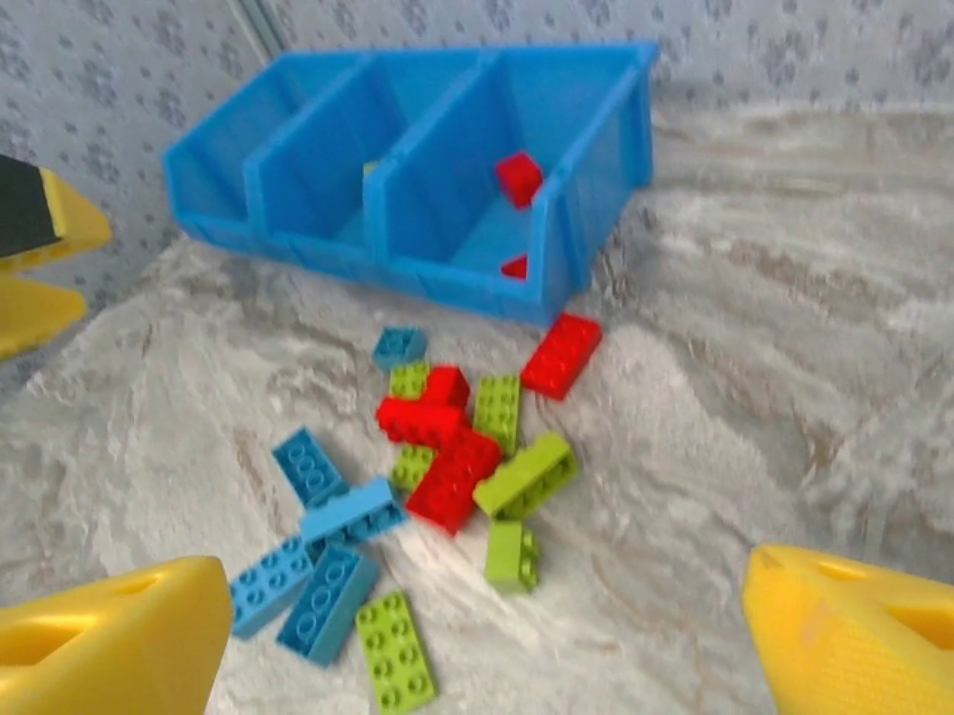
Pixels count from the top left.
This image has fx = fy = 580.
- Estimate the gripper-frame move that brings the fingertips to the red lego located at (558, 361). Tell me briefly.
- Go 5.6cm to the right, 10.5cm down and 30.0cm forward.
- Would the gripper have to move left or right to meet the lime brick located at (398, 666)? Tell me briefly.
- That's left.
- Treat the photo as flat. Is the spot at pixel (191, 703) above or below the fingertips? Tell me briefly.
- The spot at pixel (191, 703) appears below the fingertips in the photo.
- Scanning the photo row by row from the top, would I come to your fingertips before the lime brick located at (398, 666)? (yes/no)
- Yes.
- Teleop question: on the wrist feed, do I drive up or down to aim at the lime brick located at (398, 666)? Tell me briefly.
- Go down.
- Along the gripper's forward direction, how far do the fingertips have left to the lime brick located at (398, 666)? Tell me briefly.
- About 14.9cm.
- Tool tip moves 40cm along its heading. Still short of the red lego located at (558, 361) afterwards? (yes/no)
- no
